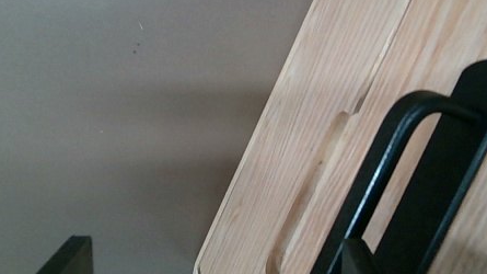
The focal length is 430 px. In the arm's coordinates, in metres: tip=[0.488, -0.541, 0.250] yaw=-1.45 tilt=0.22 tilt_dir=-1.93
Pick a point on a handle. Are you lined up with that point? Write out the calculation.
Handle: at (475, 109)
Where the gripper would land: (181, 76)
Offset right in the image ≈ 0.103 m
Offset up in the image ≈ 0.040 m, ignoring height (the point only appears below the landing spot because of the viewpoint)
Image right, in the arm's axes = (cos(yaw), sin(yaw)) = (cos(-1.45), sin(-1.45)) = (0.121, -0.993)
Image up, in the arm's axes = (-sin(yaw), cos(yaw)) = (0.993, 0.121)
Move = offset right * image right + offset up * image up = 0.103 * (0.121, -0.993) + 0.040 * (0.993, 0.121) = (0.052, -0.097) m
Target = tip + move = (0.488, -0.541) + (0.052, -0.097) = (0.540, -0.638) m
Length of the move = sqrt(0.052^2 + (-0.097)^2) = 0.110 m
Lined up (within 0.02 m)? 0.110 >= 0.02, so no
